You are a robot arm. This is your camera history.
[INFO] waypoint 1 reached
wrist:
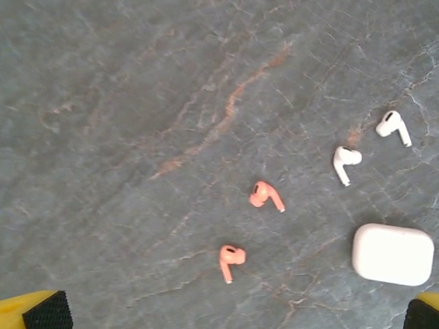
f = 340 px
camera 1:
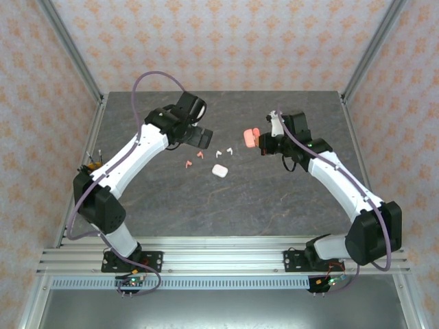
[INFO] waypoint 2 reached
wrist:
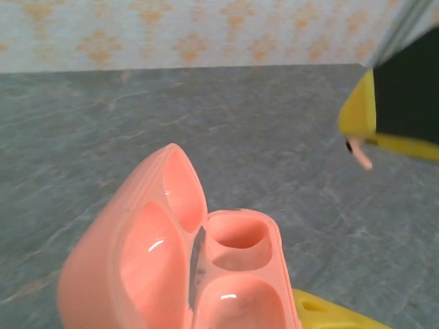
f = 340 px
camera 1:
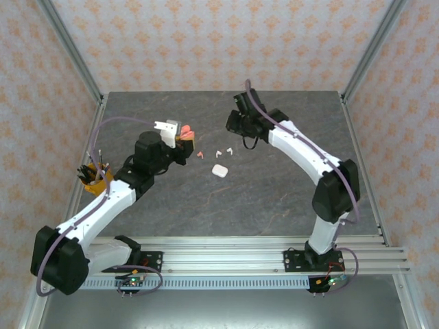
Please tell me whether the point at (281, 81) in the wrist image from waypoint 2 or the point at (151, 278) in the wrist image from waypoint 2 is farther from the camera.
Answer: The point at (281, 81) in the wrist image from waypoint 2, by depth.
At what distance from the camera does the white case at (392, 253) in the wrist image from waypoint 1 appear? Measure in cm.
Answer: I'd estimate 25.7 centimeters.
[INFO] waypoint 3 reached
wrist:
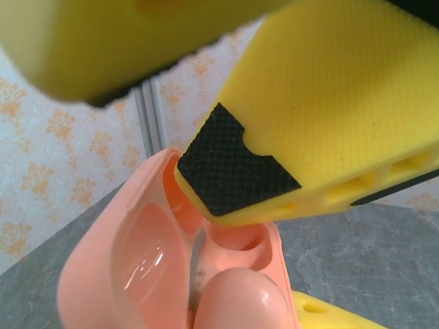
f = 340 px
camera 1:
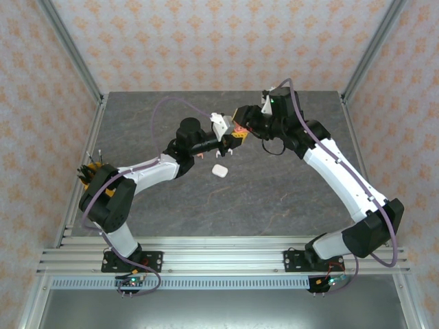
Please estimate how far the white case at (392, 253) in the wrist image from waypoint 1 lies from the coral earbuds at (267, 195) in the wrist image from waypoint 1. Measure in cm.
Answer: Straight line: 10.8 centimeters.
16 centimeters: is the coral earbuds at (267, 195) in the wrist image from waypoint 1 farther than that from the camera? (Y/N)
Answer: Y
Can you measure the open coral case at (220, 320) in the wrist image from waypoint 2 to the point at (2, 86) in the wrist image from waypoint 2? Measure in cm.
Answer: Best guess: 49.0 centimeters.
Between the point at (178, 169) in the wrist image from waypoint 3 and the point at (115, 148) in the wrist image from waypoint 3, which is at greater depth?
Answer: The point at (115, 148) in the wrist image from waypoint 3 is further away.
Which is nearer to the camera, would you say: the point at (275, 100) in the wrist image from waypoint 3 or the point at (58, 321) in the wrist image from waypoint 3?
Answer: The point at (275, 100) in the wrist image from waypoint 3, by the look of it.
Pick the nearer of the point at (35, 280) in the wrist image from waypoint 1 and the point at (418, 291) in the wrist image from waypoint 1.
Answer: It's the point at (418, 291) in the wrist image from waypoint 1.
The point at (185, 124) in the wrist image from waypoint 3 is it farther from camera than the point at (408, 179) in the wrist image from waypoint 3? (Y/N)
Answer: Y
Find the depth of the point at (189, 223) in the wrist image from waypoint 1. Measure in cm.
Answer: Roughly 30.9 centimeters.
